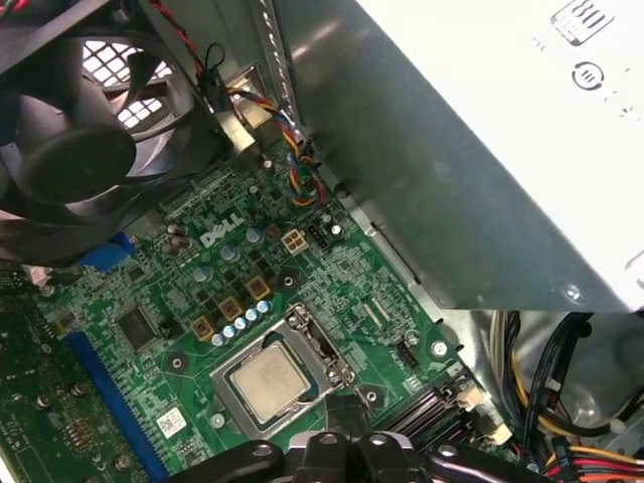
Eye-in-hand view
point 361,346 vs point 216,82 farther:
Point 361,346.
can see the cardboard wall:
No.
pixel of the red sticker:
Not visible.
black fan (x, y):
70,151
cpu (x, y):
270,384
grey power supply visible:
Yes.
